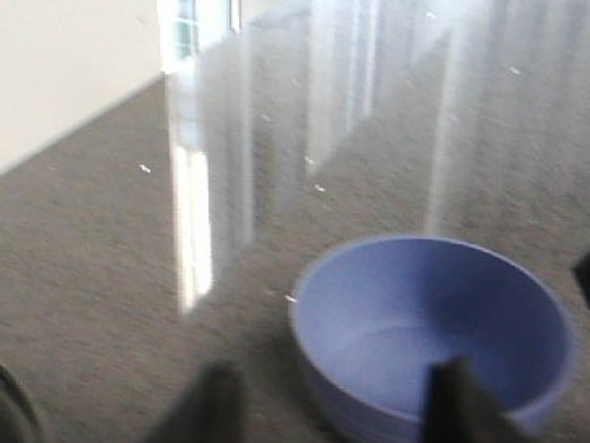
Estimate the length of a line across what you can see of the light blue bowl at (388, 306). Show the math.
Actual span ≈ 14.7 cm
Edges: (304, 376), (559, 305)
Span in the image = √((559 − 304)² + (376 − 305)²) = 265 px
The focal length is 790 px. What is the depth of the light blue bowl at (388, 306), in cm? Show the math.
Depth = focal length × actual span ÷ span in the image = 790 × 14.7 ÷ 265 = 43.8 cm
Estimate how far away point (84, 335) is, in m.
0.490
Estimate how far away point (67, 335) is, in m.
0.489
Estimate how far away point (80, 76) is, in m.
0.689
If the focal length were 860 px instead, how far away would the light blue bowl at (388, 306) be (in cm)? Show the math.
Depth = focal length × actual span ÷ span in the image = 860 × 14.7 ÷ 265 = 47.7 cm
